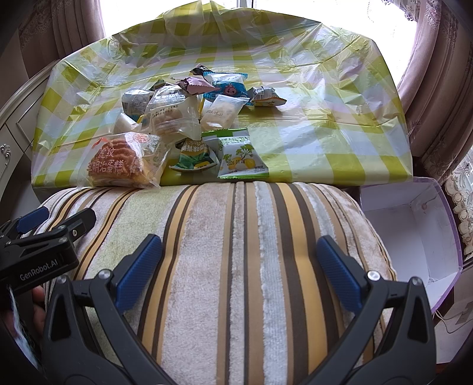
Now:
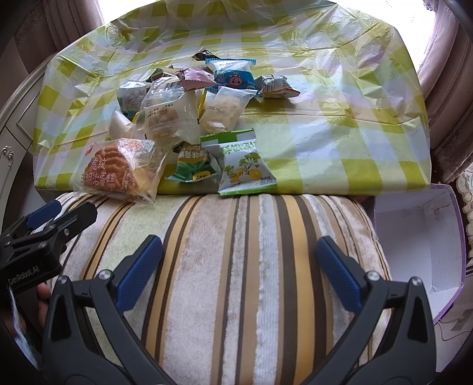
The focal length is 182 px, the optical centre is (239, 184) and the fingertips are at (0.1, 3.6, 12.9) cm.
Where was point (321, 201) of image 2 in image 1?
[315, 190]
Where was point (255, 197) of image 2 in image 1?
[251, 184]
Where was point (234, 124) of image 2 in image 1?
[230, 126]
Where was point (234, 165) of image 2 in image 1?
[231, 153]
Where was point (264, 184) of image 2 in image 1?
[258, 171]
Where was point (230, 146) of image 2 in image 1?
[228, 139]
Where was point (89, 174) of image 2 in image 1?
[96, 163]
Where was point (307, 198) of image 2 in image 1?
[301, 187]
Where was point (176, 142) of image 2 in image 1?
[178, 139]
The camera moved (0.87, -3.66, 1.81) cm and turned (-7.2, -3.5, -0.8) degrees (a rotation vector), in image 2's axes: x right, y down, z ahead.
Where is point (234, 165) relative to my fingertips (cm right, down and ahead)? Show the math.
In image 1: (231, 153)
Lens distortion: small
With the camera's turn undone = (231, 153) rotated by (7.2, 3.5, 0.8) degrees = (243, 129)
Parallax in y = 129 - 165 = -36 px
Pixels from centre = 129 - 184 = -55 px
Depth = (focal length * move down - pixels from centre * move ahead) / parallax = (182 * (-3.66) - (-55) * 1.81) / (-36) = (-666.12 - (-99.55)) / (-36) = -566.57 / (-36) = 15.7 cm
Right of the camera = (x - centre x) * depth / focal length = (234 - 239) * 15.7 / 182 = -0.4 cm
Down from the camera = (y - centre y) * depth / focal length = (165 - 184) * 15.7 / 182 = -1.6 cm
Offset = (right, down, depth) - fingertips = (-0.4, -1.6, 15.7) - (0.1, 3.6, 12.9) = (-0.5, -5.2, 2.8) cm
Is that point where the fingertips would close? no
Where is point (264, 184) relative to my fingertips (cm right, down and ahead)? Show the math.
In image 1: (258, 171)
Lens distortion: small
With the camera's turn undone = (258, 171) rotated by (7.2, 3.5, 0.8) degrees = (270, 148)
Parallax in y = 148 - 184 = -36 px
Pixels from centre = 148 - 184 = -36 px
Depth = (focal length * move down - pixels from centre * move ahead) / parallax = (182 * (-3.66) - (-36) * 1.81) / (-36) = (-666.12 - (-65.16)) / (-36) = -600.96 / (-36) = 16.7 cm
Right of the camera = (x - centre x) * depth / focal length = (264 - 239) * 16.7 / 182 = 2.3 cm
Down from the camera = (y - centre y) * depth / focal length = (184 - 184) * 16.7 / 182 = 0.0 cm
Offset = (right, down, depth) - fingertips = (2.3, 0.0, 16.7) - (0.1, 3.6, 12.9) = (2.2, -3.6, 3.8) cm
Is that point where the fingertips would close? no
